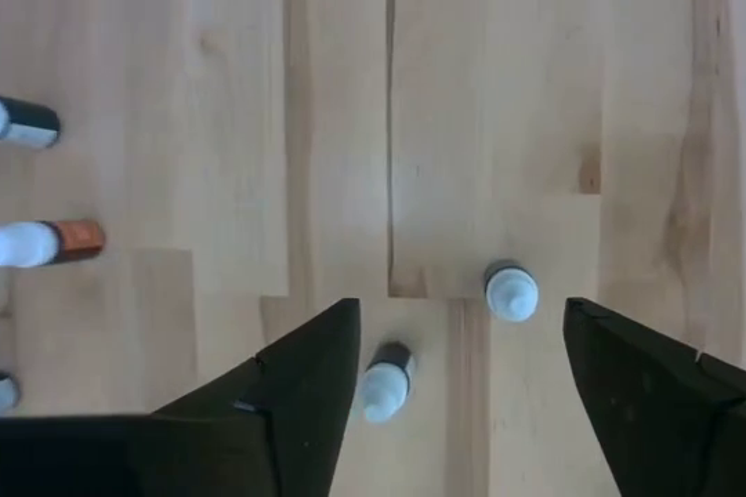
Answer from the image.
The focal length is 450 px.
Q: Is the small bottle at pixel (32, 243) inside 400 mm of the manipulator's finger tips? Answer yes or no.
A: yes
